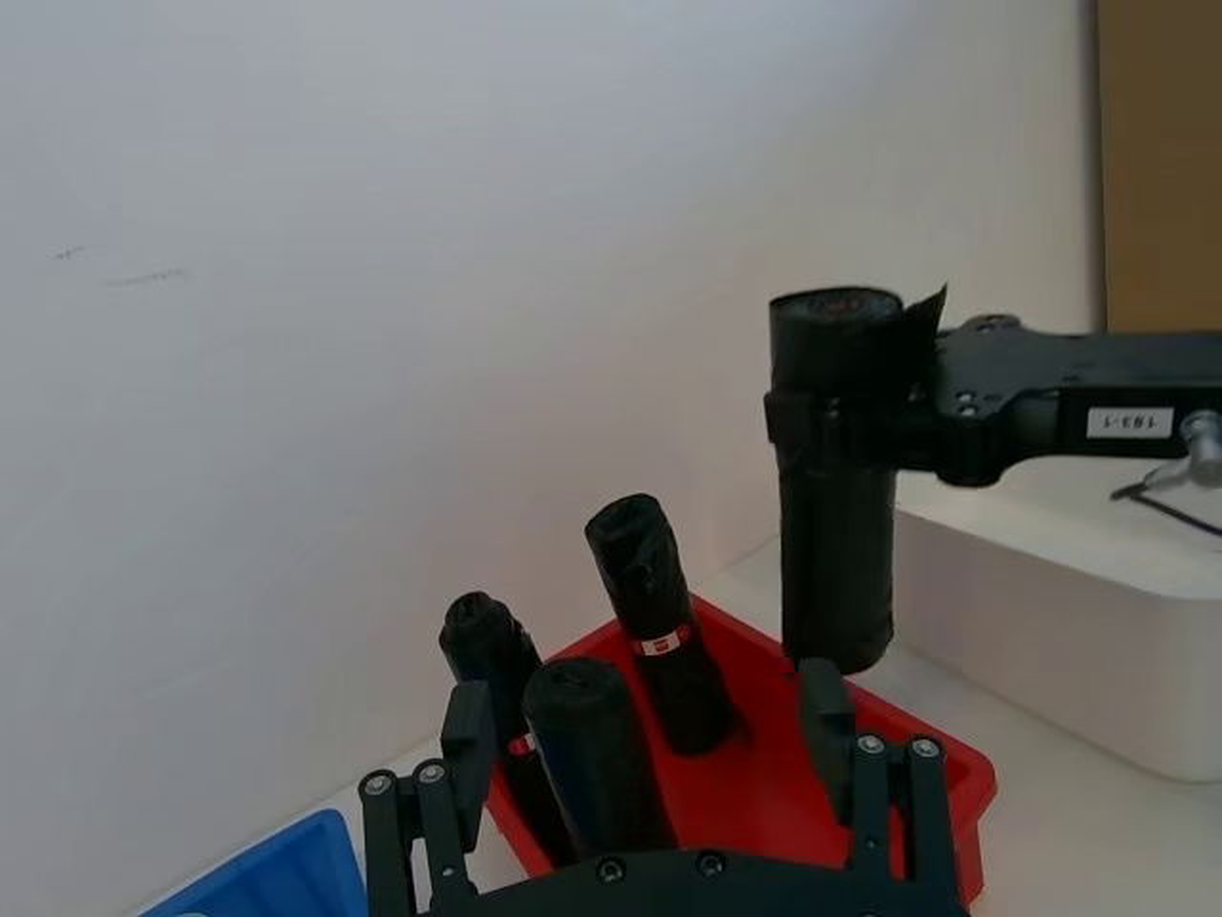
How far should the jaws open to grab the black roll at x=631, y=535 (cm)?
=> 3.9
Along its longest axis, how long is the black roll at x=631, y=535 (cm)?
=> 16.1
